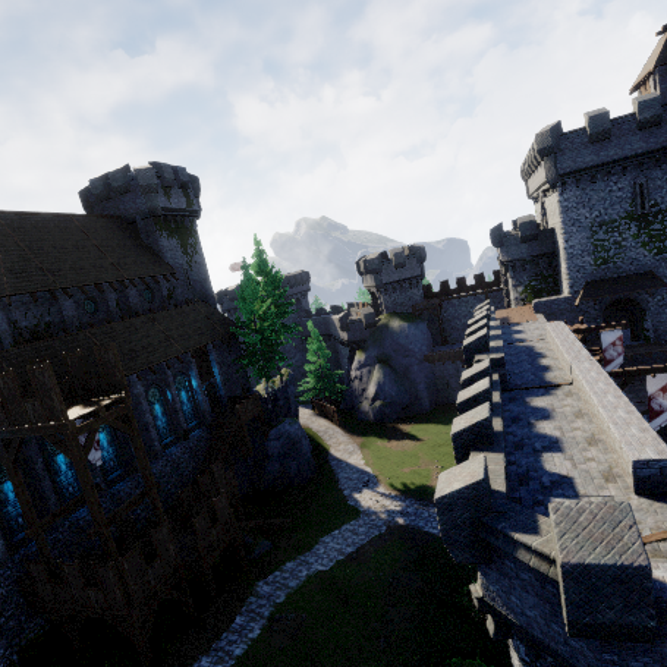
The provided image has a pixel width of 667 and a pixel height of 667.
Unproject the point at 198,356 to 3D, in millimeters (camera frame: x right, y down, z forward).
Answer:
(-10613, 1933, 35801)

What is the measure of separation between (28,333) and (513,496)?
2626 centimetres

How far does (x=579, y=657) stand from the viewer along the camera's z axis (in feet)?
30.9

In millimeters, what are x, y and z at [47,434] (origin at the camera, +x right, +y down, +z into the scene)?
(-10651, 3782, 16450)

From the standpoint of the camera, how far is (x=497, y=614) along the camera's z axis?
11.7m

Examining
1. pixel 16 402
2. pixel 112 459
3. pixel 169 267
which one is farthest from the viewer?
pixel 169 267

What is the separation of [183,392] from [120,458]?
25.0ft

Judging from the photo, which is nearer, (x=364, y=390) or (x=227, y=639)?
(x=227, y=639)

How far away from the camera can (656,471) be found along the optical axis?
12292 millimetres

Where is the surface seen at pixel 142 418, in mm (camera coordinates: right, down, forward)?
(-12303, 5519, 28935)

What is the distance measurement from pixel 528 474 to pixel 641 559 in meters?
6.69

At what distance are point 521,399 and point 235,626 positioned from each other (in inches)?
655

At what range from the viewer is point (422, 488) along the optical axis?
3501 centimetres

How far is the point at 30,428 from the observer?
1661cm

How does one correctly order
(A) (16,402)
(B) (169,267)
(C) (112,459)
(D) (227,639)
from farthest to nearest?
1. (B) (169,267)
2. (C) (112,459)
3. (D) (227,639)
4. (A) (16,402)

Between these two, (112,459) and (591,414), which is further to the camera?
(112,459)

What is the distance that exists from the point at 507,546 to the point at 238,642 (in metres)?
15.0

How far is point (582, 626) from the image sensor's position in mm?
8525

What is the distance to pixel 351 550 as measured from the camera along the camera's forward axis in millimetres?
27876

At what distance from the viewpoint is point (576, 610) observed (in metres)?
8.41

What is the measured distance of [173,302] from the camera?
38790mm

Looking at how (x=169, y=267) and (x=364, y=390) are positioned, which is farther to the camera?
(x=364, y=390)

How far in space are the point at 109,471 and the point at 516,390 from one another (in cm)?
2248
